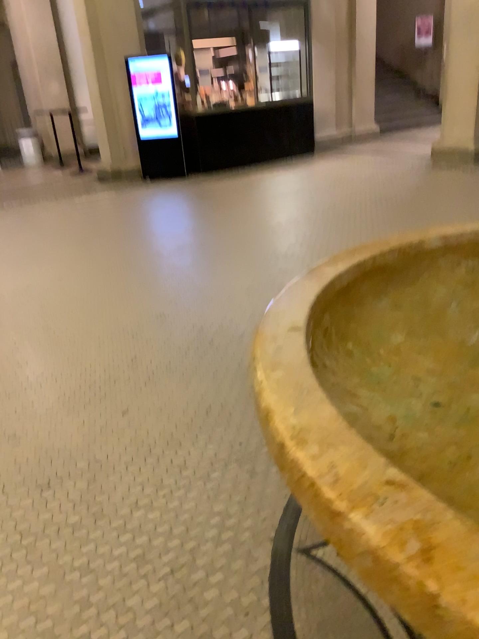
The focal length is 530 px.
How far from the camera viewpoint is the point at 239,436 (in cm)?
221

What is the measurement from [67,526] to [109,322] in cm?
174

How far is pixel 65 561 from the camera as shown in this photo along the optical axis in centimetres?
169

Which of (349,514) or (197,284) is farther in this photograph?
(197,284)

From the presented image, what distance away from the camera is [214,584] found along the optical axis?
1559 mm

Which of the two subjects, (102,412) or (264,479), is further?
(102,412)

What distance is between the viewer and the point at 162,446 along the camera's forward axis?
219 cm

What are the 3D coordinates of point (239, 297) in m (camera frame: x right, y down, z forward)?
(0.01, -0.10, 3.55)

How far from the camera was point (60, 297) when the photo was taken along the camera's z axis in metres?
3.88

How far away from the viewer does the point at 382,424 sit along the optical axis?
3.89ft

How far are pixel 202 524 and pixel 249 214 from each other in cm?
361

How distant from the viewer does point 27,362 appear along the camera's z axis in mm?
3000

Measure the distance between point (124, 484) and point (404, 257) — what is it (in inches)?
52.2

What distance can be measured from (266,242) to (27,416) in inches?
98.9

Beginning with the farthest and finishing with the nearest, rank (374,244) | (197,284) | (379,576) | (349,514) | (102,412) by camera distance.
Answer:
(197,284) > (102,412) > (374,244) > (349,514) > (379,576)

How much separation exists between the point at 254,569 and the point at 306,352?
731 millimetres

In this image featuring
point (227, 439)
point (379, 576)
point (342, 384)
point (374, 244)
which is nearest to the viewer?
point (379, 576)

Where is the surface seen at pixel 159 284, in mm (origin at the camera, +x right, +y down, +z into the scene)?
(-577, -205, 3877)

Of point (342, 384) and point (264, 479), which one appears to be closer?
point (342, 384)

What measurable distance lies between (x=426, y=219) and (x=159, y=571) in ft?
12.3

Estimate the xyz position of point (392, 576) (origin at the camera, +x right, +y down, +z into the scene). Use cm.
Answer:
(20, 34, 68)

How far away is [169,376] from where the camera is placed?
2.69 metres

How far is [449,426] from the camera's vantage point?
1117 mm
